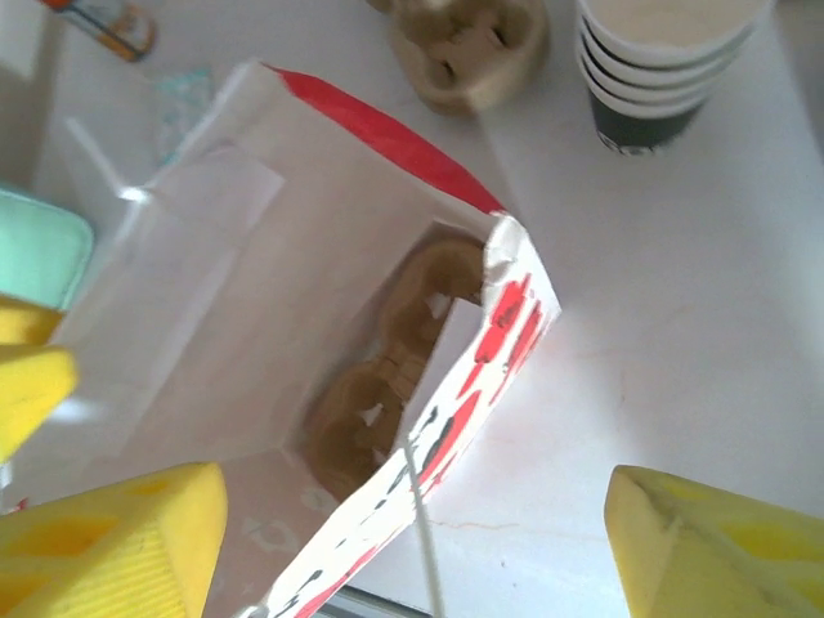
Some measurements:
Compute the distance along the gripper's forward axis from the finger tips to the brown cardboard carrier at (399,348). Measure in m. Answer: 0.262 meters
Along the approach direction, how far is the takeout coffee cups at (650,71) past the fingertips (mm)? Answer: 204 millimeters
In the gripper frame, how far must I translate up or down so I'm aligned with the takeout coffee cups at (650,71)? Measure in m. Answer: up 0.066 meters
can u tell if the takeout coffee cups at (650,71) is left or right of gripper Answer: right
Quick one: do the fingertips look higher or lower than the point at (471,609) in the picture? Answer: higher
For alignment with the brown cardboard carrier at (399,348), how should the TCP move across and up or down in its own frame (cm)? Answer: left 1.1 centimeters, down 12.8 centimeters
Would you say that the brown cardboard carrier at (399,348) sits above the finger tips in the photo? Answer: yes
